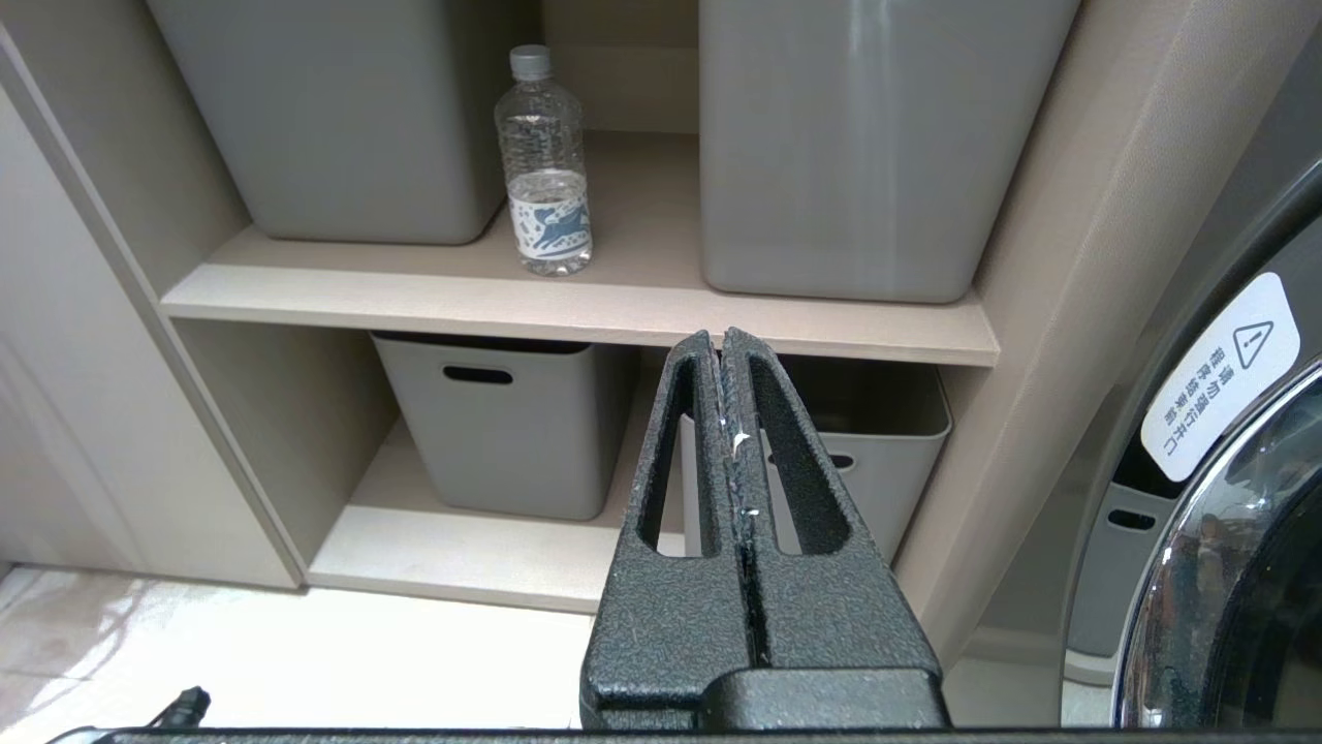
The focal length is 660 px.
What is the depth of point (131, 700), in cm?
73.8
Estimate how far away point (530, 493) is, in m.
0.863
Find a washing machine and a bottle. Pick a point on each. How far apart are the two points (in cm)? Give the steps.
Washing machine: pixel (1191, 478), depth ≈ 29.2 cm
Bottle: pixel (539, 112), depth ≈ 51.9 cm
Gap across the image ≈ 42.3 cm
Depth gap = 51.9 - 29.2 = 22.7 cm
Straight-line distance = sqrt(gap across the image^2 + depth gap^2) = sqrt(42.3^2 + 22.7^2) = 48.0 cm
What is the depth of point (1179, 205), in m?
0.376
